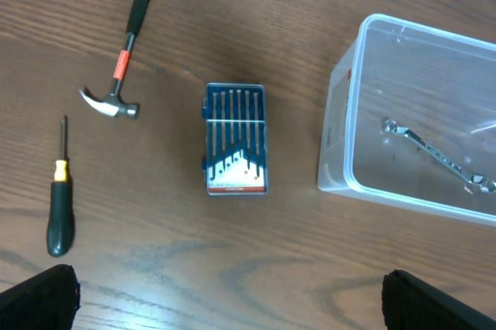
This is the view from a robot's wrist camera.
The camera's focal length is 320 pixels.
(1) Given that the container at (421,77) won't move, must the hammer at (109,106) go left or right to reach it?
Solution: Right.
(2) Are the parallel jaws to the left of the screwdriver at (60,228)? Return a boolean.
Solution: False
(3) in the image, relative to the screwdriver at (60,228), is the silver wrench at (474,178) left or right?
Solution: Right.
(4) The container at (421,77) is the goal: which vertical direction on screen gets the screwdriver at (60,228) there?
Solution: Up.
